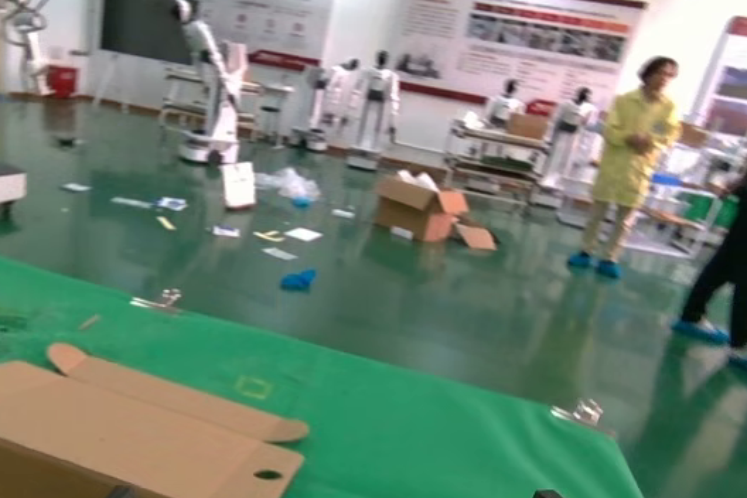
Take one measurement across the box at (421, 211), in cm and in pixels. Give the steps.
Real size ≈ 61.5 cm
Edges: (379, 202), (453, 219)
Size in the image = √((453 - 379)² + (219 - 202)²) = 76 px
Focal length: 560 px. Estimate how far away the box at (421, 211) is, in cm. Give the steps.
Depth = focal length · real size / size in the image = 560 · 61.5 / 76 = 453.2 cm
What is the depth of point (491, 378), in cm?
249.1
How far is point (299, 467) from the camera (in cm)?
53.4
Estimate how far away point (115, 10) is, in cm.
673.6
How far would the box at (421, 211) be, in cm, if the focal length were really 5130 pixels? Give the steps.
Depth = focal length · real size / size in the image = 5130 · 61.5 / 76 = 4151.2 cm
